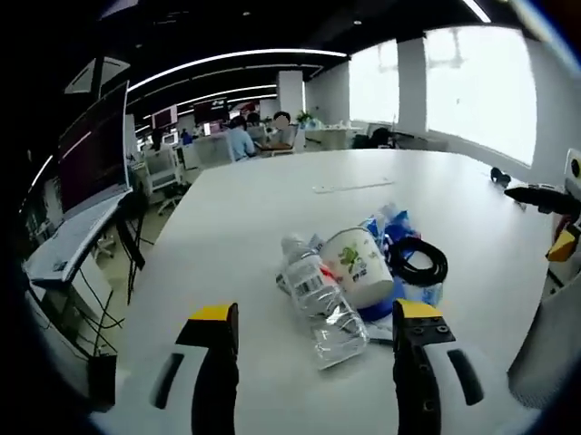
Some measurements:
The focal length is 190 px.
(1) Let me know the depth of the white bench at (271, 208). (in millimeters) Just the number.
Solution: 469
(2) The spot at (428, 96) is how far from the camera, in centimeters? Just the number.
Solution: 193.0
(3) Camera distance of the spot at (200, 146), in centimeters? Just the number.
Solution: 177.9
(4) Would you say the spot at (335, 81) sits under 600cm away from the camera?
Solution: Yes.
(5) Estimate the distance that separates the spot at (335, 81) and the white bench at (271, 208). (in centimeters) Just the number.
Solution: 518.5
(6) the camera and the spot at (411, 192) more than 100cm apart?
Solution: No.
